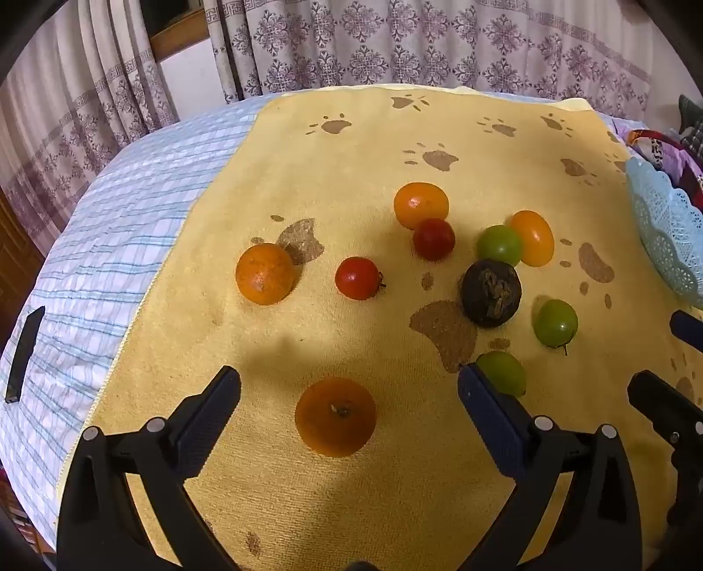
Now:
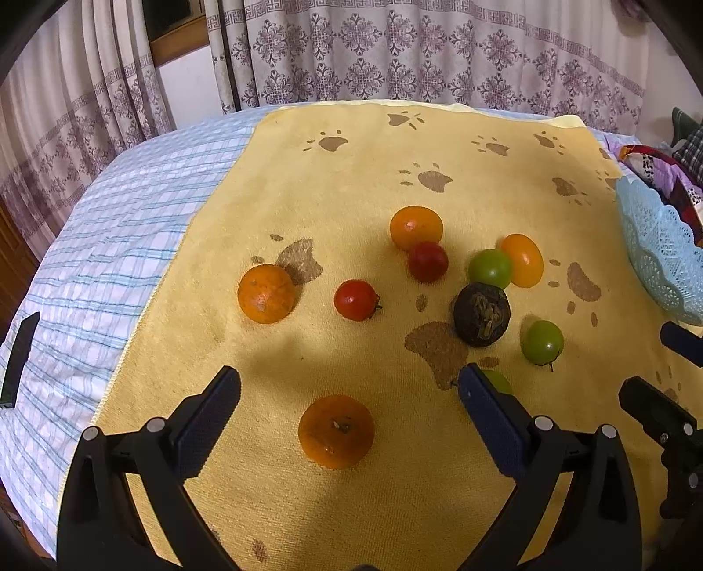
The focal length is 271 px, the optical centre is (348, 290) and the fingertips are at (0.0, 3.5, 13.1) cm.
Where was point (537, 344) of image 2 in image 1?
[550, 325]
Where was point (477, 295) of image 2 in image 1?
[486, 271]
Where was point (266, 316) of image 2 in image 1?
[265, 296]
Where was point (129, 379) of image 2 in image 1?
[128, 366]
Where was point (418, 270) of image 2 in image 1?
[424, 248]
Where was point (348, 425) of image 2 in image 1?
[347, 409]
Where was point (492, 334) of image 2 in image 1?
[502, 313]
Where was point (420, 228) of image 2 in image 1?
[425, 204]
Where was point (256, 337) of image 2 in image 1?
[255, 319]
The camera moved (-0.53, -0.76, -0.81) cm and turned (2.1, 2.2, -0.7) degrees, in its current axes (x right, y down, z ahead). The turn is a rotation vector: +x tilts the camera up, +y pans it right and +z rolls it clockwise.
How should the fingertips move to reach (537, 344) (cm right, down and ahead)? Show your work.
Same point in image 1: (550, 325)
Lens distortion: too large to triangulate
Depth ≈ 13.8 cm
Right of the camera ≈ 11.9 cm
Down from the camera ≈ 3.4 cm
From the fingertips = (right, down, depth) - fingertips = (11.9, 3.4, 13.8) - (0.0, 3.5, 13.1) = (11.9, -0.1, 0.7) cm
Between the fingers? no
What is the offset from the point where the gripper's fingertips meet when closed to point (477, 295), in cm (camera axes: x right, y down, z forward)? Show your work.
Same point in image 1: (486, 271)
Lens distortion: too large to triangulate
Depth ≈ 15.3 cm
Right of the camera ≈ 7.9 cm
Down from the camera ≈ 0.3 cm
From the fingertips = (right, down, depth) - fingertips = (7.9, 0.3, 15.3) - (0.0, 3.5, 13.1) = (7.9, -3.2, 2.2) cm
Between the fingers? no
